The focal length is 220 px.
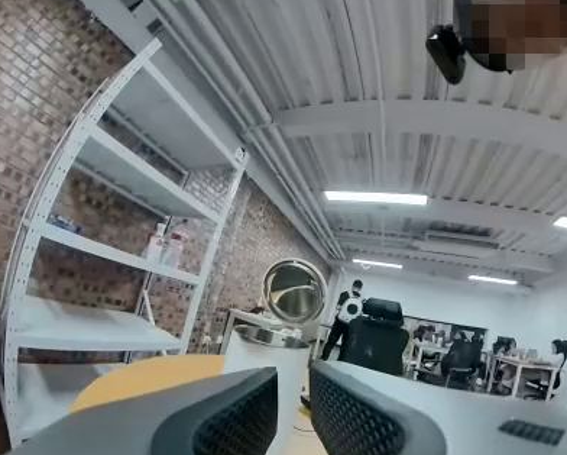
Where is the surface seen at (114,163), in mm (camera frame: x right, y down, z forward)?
(-816, -334, 925)

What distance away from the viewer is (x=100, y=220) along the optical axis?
125.3 cm

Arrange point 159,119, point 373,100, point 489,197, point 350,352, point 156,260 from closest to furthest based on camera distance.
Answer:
point 156,260, point 159,119, point 350,352, point 373,100, point 489,197

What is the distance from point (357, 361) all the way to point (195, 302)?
52.32 inches

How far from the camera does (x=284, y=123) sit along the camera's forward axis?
2.192 metres

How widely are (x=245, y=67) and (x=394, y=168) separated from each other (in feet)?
6.871

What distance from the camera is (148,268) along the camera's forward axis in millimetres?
982

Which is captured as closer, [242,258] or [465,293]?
[242,258]

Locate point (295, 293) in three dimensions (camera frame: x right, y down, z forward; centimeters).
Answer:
(2.2, 12.1, 38.7)

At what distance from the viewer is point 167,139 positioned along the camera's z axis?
1.442m

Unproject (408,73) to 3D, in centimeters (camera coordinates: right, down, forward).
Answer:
(101.2, -132.9, 151.2)

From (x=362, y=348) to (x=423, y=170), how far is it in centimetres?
228.6

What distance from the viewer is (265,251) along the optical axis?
309.7cm

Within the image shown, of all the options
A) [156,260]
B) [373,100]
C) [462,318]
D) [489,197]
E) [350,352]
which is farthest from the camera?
[462,318]

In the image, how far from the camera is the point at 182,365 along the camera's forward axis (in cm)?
58.0

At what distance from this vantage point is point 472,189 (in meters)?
2.351

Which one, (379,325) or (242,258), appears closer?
(379,325)

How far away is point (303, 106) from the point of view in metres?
2.194

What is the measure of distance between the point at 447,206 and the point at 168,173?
3.456 meters

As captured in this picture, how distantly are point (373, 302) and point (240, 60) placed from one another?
2520 millimetres

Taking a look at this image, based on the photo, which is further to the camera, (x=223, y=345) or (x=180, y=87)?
(x=223, y=345)

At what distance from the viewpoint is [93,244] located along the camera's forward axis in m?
0.741

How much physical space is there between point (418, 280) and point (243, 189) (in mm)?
4492
